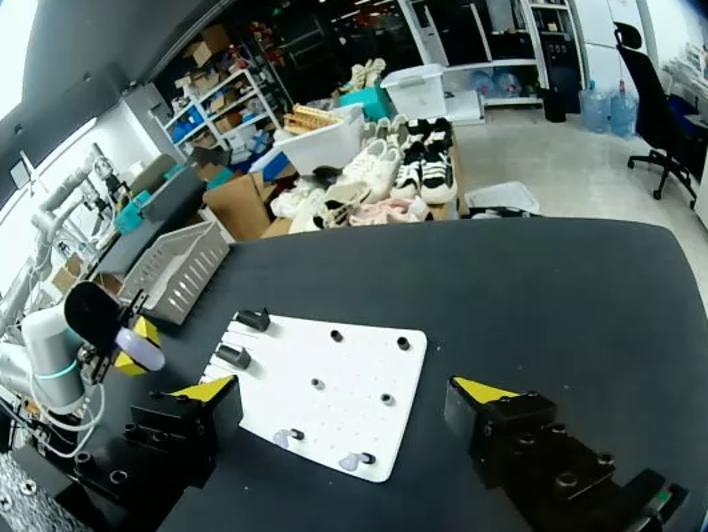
Prompt: camera to the board @ [366, 363] distance pls
Report lengths in centimeters.
Response: The camera is 28.1 cm from the board @ [366, 363].

Prompt: Determine the distance from the spot at [356, 142] to the board @ [366, 363]. Report lengths in centimeters.
Response: Best guess: 111.7 cm.

Prompt: Where along the depth axis is the spot at [227, 338], counting from the camera in centimeters?
Response: The spot at [227, 338] sits about 38.9 cm away.

